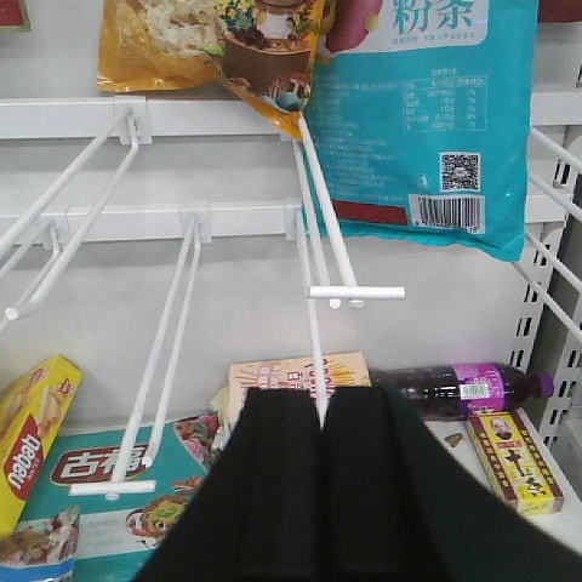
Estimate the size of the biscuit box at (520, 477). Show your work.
True size ≈ 11.9 cm
Endpoints: (488, 413), (538, 513)
Apparent size = sqrt((538 - 488)^2 + (513 - 413)^2) = 112 px
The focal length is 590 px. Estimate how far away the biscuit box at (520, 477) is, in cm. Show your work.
Distance from the camera = focal length * true size / apparent size = 590 * 11.9 / 112 = 62.7 cm
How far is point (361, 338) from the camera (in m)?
0.67
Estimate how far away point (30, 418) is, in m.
0.56
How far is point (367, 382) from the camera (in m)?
0.63
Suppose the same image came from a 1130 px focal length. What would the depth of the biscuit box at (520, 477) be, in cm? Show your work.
Distance from the camera = focal length * true size / apparent size = 1130 * 11.9 / 112 = 120.1 cm
